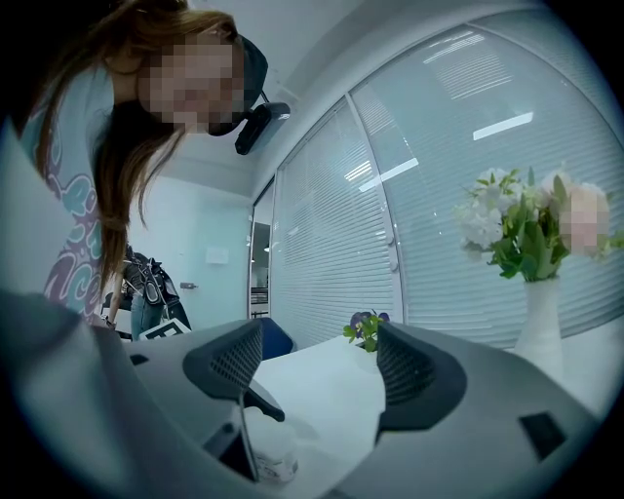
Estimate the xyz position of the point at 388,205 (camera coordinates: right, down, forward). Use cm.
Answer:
(28.8, -18.1, 53.5)

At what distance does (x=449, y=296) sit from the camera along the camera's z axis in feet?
1.108

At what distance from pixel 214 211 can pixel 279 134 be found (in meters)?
1.439

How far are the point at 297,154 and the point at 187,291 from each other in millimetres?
2018

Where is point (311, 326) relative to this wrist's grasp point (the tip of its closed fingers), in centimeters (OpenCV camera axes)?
(-1.7, 38.2, 68.9)

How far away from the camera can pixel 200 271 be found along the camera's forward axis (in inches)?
62.42

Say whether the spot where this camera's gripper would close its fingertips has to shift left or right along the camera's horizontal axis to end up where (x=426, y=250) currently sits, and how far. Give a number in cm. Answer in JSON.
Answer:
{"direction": "right", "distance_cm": 36.7}

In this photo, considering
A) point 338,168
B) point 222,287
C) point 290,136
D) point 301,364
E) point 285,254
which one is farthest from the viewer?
point 222,287

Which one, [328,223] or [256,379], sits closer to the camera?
[256,379]

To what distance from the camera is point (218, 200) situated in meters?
1.905

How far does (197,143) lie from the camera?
179.2cm

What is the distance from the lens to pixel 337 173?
807 millimetres

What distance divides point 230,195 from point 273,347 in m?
2.192

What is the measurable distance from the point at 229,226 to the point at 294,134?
1483 mm

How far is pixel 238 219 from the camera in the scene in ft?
6.679

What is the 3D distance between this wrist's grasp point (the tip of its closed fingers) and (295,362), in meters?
0.378

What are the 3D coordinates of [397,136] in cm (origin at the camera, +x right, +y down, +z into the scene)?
(36.3, -50.7, 51.0)

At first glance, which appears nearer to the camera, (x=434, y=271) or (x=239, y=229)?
(x=434, y=271)

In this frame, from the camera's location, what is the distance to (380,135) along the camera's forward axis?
57.9cm

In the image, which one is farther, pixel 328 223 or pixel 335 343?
pixel 328 223

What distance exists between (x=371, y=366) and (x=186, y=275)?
210.3cm

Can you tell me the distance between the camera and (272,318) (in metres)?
1.171

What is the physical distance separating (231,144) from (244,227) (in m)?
1.627

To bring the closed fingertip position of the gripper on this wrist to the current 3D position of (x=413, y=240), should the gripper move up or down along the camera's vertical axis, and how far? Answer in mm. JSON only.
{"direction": "up", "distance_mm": 89}

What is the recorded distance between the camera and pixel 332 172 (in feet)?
2.760

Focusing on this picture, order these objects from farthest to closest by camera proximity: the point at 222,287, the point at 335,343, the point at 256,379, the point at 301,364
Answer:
1. the point at 222,287
2. the point at 335,343
3. the point at 301,364
4. the point at 256,379

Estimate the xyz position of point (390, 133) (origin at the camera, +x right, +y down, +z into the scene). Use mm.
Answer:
(349, -552, 537)
